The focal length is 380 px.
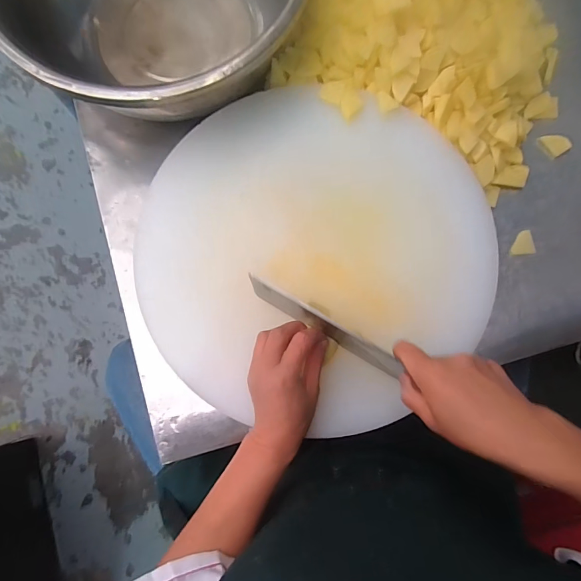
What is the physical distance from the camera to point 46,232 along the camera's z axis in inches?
47.68

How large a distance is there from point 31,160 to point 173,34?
0.922 meters

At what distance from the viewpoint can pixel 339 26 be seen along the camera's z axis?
0.509 m

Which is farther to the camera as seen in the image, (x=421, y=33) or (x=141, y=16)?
(x=141, y=16)

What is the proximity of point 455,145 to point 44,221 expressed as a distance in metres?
1.216

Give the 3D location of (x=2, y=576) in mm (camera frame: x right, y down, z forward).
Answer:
(-690, 687, 884)

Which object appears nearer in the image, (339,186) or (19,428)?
(339,186)

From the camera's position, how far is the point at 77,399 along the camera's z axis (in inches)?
44.15

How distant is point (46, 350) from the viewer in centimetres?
114.4

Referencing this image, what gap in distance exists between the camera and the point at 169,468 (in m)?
0.529

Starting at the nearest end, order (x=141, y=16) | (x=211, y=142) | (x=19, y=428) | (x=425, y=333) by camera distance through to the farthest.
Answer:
(x=425, y=333), (x=211, y=142), (x=141, y=16), (x=19, y=428)

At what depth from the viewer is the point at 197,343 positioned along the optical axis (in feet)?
1.482

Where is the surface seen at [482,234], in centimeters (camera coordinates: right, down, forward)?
(23.7, -6.7, 45.9)

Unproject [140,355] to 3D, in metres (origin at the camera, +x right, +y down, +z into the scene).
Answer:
(-0.195, 0.086, 0.495)

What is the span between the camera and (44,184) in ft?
4.092

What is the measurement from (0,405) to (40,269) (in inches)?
16.23

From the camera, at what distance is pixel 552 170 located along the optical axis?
1.707 feet

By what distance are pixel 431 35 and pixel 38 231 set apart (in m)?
1.202

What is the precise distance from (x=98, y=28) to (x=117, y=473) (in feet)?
3.499

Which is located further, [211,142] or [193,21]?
[193,21]

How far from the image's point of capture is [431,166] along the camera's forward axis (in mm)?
482

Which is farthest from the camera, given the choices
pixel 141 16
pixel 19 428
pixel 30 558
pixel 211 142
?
pixel 19 428

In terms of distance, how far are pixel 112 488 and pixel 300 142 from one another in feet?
3.605
